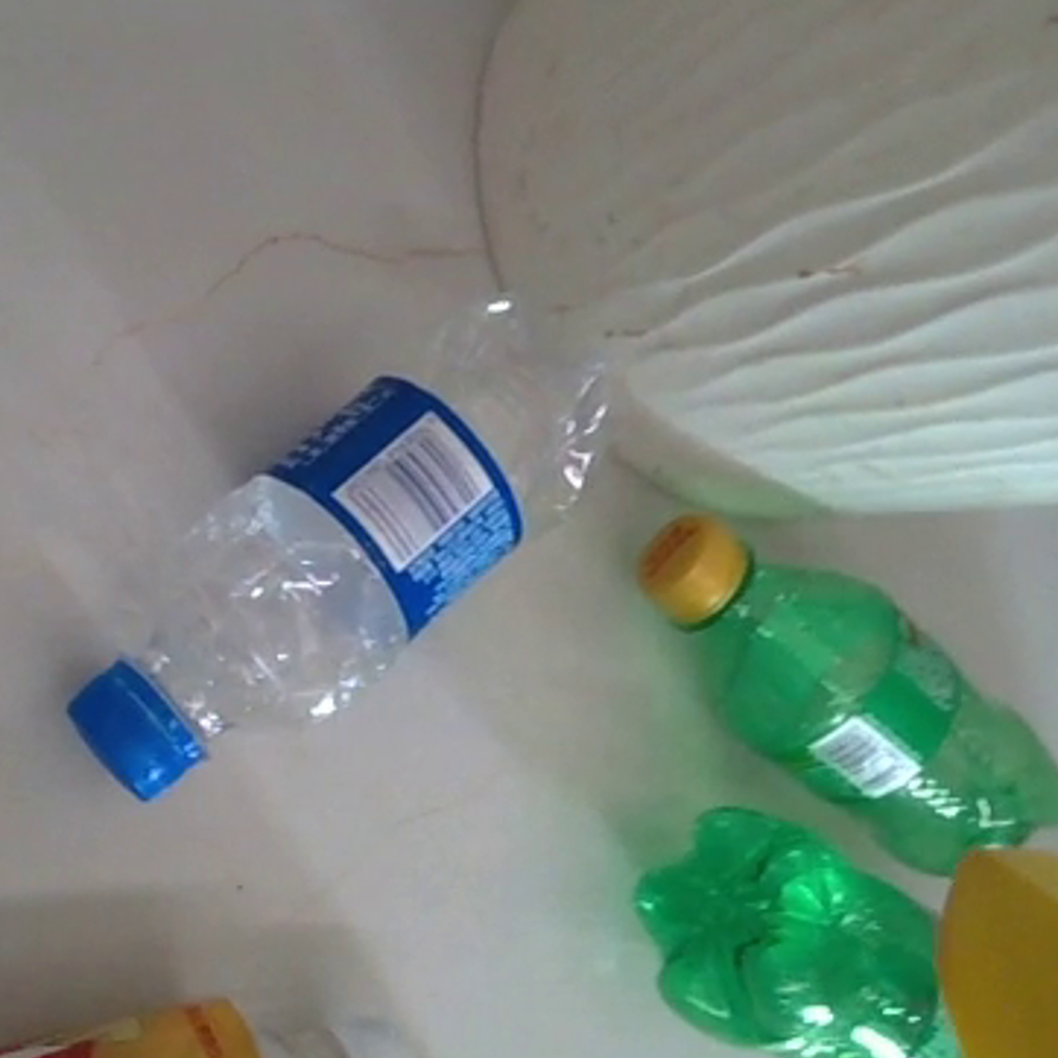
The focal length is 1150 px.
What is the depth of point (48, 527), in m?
0.285
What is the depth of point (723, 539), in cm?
32.9
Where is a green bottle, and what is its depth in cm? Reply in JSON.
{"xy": [825, 679], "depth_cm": 32.7}
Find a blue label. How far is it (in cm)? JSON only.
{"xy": [398, 466], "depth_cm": 27.1}
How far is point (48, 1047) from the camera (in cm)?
23.7
